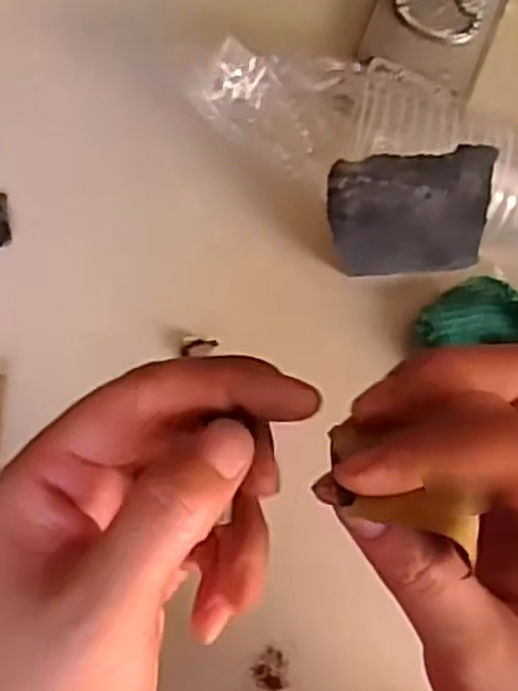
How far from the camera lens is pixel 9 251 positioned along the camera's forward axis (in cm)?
46.1

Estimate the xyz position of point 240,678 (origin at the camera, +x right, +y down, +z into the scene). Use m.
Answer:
(-0.010, 0.182, 0.406)

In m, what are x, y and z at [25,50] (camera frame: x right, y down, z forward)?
(-0.132, -0.159, 0.491)

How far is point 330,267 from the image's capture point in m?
0.481

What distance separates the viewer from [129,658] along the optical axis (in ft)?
0.600

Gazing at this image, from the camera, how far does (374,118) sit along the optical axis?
44.8 cm

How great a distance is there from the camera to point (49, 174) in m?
0.476

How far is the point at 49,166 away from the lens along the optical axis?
477 mm

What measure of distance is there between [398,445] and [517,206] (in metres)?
0.299

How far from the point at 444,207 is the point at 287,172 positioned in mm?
93

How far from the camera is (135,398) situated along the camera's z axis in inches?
8.16

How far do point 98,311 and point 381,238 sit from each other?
6.41 inches

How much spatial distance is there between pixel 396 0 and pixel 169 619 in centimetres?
38.8

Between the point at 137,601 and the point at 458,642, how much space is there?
0.087 m

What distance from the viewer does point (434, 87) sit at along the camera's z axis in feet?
1.682

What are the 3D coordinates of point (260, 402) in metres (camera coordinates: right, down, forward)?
(0.000, 0.016, 0.206)

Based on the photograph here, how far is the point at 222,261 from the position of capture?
0.475m

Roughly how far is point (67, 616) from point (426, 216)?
1.067ft
